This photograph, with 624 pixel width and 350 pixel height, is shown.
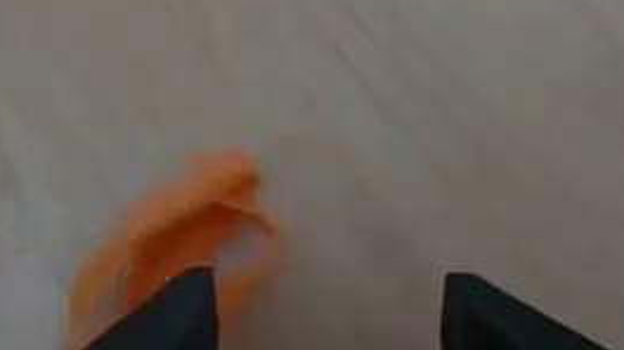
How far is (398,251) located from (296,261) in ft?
0.06

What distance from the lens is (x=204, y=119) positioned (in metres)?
0.13

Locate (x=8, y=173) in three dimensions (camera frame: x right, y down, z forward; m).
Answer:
(-0.052, 0.000, 0.128)

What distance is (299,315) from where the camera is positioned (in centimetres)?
12.6

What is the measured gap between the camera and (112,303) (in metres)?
0.12

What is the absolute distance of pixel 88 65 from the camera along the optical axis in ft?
0.44

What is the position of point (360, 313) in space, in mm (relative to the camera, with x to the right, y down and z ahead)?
(8, 22, 126)

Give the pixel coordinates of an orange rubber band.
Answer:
(171,242)

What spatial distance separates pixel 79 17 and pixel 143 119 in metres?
0.02

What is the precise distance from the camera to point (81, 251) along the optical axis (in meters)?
0.13

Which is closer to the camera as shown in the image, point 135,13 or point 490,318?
point 490,318

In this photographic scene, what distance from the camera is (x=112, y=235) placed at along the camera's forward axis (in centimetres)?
12.7

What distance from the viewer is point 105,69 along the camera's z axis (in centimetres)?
13.5

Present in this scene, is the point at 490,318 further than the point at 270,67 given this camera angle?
No

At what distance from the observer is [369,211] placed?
13.1cm

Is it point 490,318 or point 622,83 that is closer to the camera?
point 490,318
